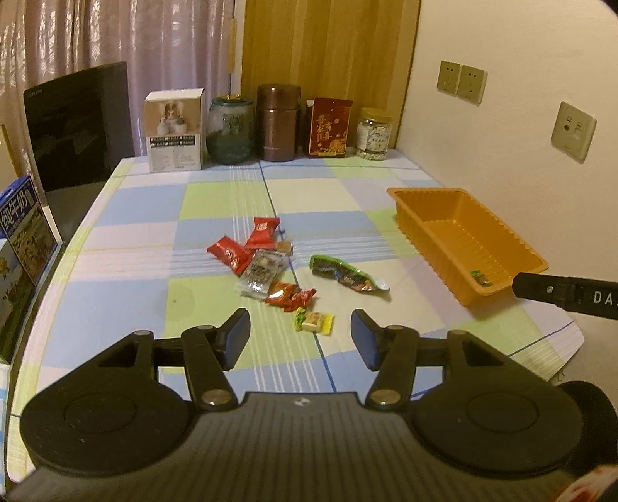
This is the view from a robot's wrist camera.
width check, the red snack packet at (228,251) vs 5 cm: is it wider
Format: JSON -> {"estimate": false}
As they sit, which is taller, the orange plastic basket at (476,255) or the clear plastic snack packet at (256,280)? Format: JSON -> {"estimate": "orange plastic basket"}
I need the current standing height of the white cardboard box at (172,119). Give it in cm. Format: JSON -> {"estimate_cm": 18.4}
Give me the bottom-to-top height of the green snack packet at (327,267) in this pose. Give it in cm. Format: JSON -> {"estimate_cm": 3.4}
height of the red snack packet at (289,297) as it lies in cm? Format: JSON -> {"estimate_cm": 1.6}
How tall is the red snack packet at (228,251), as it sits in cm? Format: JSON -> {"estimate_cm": 2.7}
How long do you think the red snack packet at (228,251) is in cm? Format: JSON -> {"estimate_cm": 5.5}
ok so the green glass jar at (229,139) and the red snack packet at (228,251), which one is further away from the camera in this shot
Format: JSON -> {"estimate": "green glass jar"}
